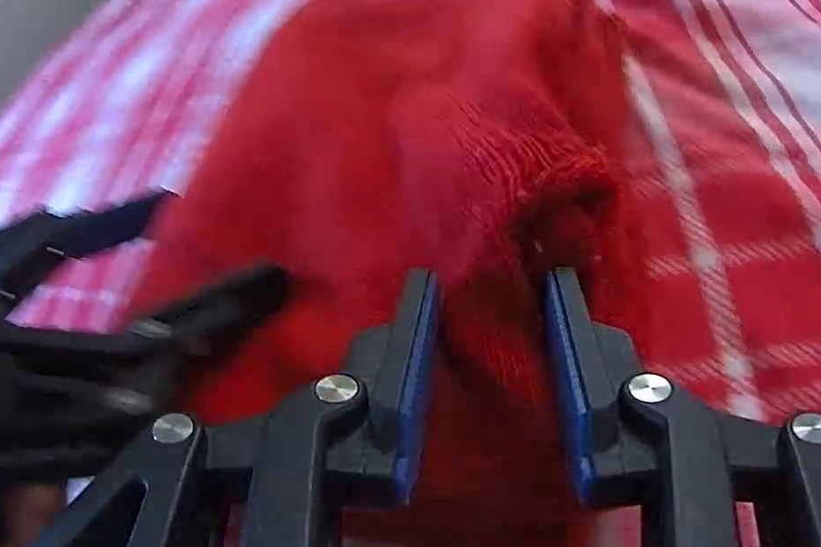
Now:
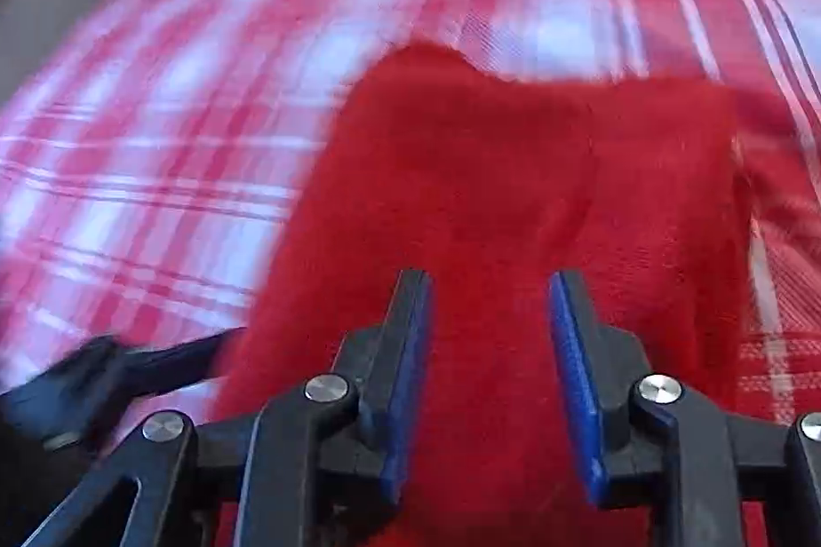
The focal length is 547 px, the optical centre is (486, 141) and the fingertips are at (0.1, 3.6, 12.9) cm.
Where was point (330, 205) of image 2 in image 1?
[251, 117]
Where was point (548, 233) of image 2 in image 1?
[433, 94]
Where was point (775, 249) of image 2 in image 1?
[657, 81]
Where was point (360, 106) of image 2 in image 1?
[282, 32]
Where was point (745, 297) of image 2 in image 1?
[627, 115]
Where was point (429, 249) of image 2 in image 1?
[335, 138]
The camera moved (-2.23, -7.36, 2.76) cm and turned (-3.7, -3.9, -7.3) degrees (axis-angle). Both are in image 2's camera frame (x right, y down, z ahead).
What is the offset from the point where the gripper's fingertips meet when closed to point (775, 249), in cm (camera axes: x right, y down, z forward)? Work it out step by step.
In image 1: (657, 81)
Lens distortion: too large to triangulate
Depth ≈ 19.7 cm
Right of the camera ≈ 11.8 cm
Down from the camera ≈ 4.4 cm
Offset = (right, down, depth) - fingertips = (11.8, 4.4, 19.7) - (0.1, 3.6, 12.9) = (11.7, 0.8, 6.8) cm
Between the fingers? no
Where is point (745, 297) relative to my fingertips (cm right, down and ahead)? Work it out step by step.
In image 1: (627, 115)
Lens distortion: too large to triangulate
Depth ≈ 18.2 cm
Right of the camera ≈ 9.7 cm
Down from the camera ≈ 5.8 cm
Offset = (right, down, depth) - fingertips = (9.7, 5.8, 18.2) - (0.1, 3.6, 12.9) = (9.6, 2.2, 5.3) cm
Between the fingers? no
